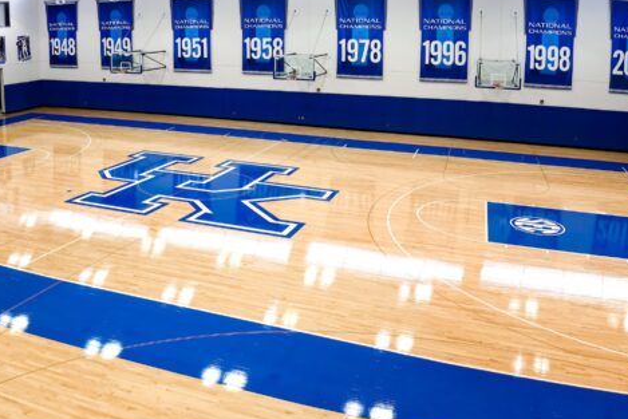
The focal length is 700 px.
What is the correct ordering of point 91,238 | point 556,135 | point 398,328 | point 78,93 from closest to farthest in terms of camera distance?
point 398,328, point 91,238, point 556,135, point 78,93

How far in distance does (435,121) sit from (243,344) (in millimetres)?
16091

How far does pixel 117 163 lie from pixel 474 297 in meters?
13.1

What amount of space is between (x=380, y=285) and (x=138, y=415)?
15.7 ft

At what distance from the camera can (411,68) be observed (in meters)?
24.2

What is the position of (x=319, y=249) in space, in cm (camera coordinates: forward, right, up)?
(1338, 13, -74)

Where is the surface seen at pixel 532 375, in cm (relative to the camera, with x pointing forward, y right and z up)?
(884, 279, -210)

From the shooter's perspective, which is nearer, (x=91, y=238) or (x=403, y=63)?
(x=91, y=238)

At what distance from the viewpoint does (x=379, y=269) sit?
12.4 meters

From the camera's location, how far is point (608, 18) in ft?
69.9

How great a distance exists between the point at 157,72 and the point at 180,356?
21440mm

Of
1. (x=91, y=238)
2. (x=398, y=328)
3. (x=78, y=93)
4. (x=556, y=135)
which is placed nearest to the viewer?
(x=398, y=328)

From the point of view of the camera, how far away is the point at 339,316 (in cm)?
1059

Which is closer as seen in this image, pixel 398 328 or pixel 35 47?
pixel 398 328

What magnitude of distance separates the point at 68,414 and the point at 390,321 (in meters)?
4.46

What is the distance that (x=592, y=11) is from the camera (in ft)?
70.5

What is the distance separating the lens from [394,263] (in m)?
12.7

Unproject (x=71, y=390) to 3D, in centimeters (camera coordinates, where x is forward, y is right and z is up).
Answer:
(876, -286, -213)

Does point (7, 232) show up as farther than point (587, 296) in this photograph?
Yes

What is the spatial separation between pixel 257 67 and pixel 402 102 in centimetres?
596

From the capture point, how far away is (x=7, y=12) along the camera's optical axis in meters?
29.7

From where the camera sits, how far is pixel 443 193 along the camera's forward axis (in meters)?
17.3

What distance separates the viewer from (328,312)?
1073 centimetres
